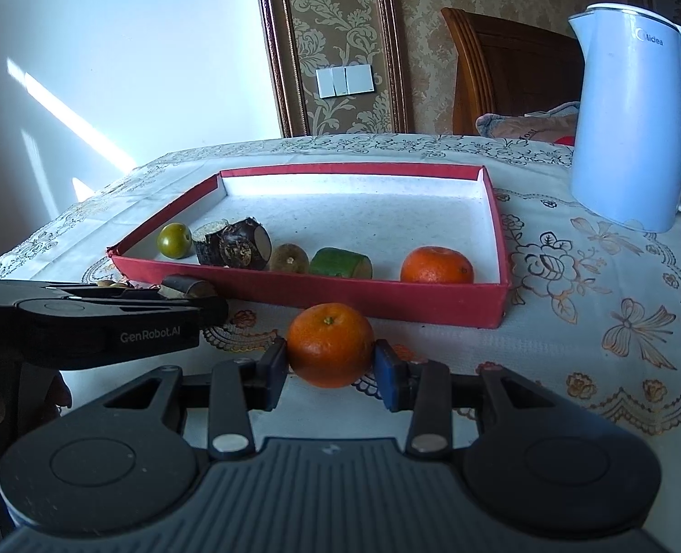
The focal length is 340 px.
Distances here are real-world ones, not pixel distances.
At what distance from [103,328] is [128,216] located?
403 millimetres

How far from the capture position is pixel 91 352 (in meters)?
0.10

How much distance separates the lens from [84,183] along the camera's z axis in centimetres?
81.0

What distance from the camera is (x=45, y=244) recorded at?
0.41 metres

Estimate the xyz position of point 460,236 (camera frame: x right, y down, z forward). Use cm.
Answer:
(10.0, -3.2, 26.8)

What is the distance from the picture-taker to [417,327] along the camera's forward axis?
0.641 feet

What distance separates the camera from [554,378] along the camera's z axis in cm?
14.8

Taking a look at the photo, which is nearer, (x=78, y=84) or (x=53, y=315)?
(x=53, y=315)

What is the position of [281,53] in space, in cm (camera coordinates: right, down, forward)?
(-15.9, -61.5, 77.9)

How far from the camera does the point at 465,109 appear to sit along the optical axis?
1.03 metres

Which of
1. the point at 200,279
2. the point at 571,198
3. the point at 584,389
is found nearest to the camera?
the point at 584,389

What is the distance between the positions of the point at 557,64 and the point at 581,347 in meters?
1.59

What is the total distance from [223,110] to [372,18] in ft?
1.77

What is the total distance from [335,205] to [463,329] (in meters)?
0.20

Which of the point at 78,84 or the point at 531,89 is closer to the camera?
the point at 78,84

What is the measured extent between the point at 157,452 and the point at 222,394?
2.6 cm

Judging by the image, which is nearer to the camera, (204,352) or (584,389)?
(584,389)

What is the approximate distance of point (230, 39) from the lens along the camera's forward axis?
0.75 m

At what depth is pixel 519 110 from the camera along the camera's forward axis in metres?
1.05

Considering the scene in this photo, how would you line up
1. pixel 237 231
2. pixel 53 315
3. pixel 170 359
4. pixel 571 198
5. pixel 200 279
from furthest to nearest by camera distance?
pixel 571 198 > pixel 237 231 > pixel 200 279 > pixel 170 359 > pixel 53 315

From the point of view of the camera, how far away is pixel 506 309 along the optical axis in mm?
197

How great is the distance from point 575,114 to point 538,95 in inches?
6.88

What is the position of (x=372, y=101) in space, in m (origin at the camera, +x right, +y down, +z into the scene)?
(0.103, -0.542, 0.953)
